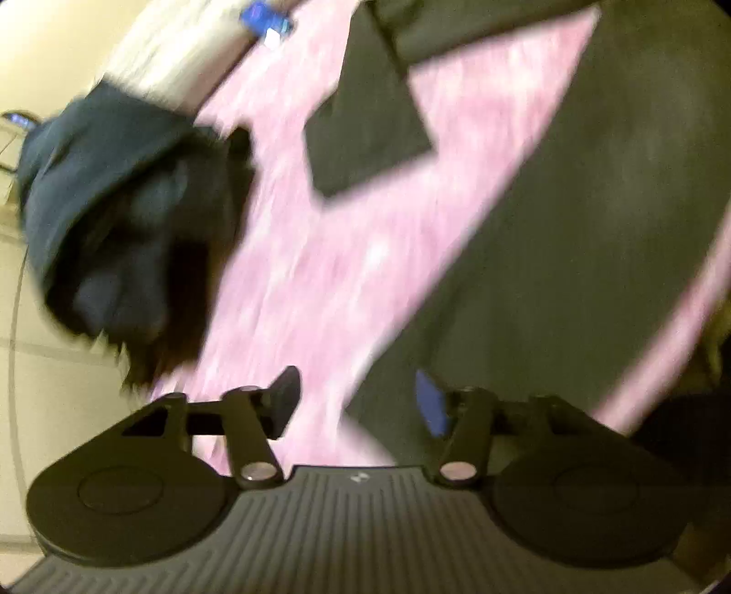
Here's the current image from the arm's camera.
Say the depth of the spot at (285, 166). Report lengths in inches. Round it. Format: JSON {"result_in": 19}
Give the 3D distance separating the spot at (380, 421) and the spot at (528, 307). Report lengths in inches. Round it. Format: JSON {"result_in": 7}
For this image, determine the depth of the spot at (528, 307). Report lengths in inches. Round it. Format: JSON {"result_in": 10}
